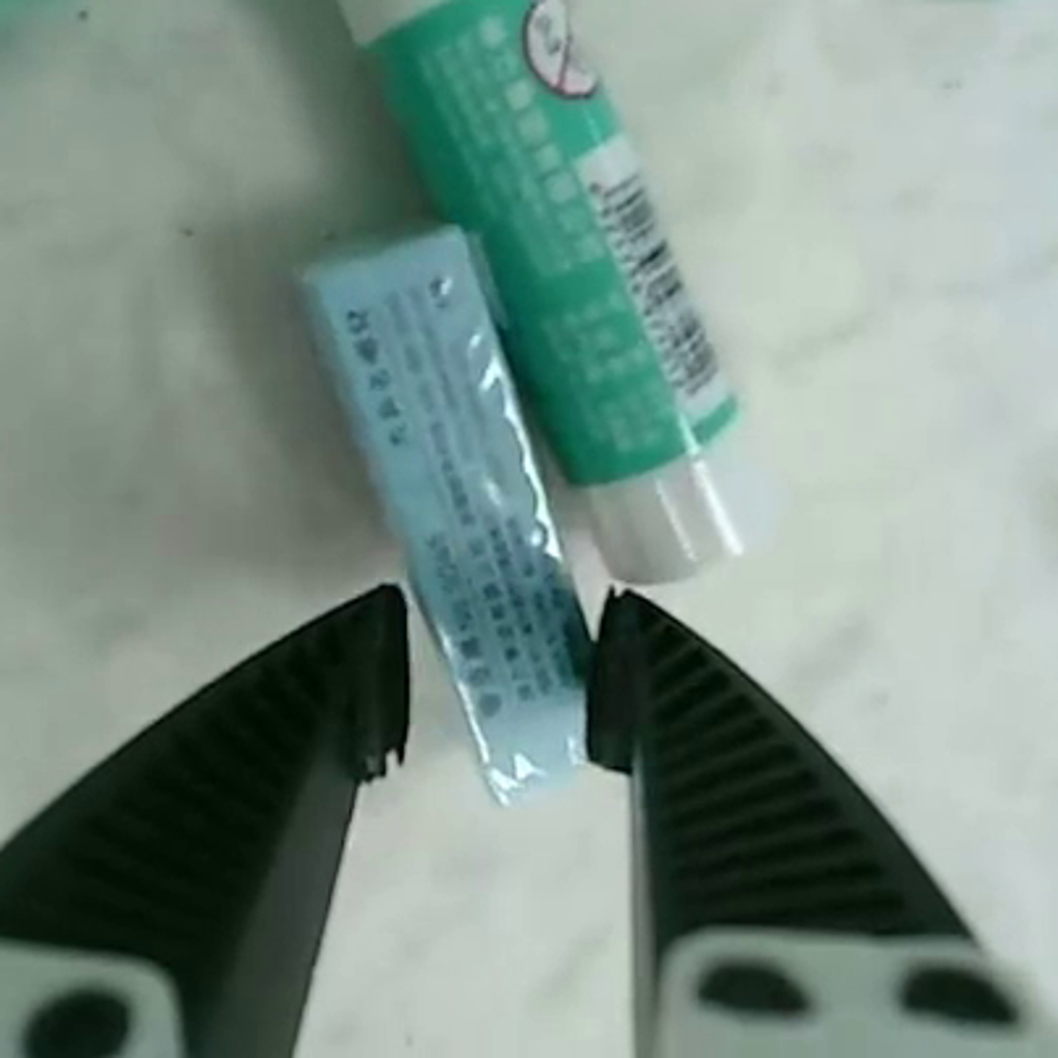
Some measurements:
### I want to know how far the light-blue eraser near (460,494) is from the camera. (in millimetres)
128

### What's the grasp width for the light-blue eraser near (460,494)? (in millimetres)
17

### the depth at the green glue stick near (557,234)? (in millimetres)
126

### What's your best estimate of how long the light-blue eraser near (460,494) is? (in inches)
2.5

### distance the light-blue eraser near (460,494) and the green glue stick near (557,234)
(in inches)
1.2

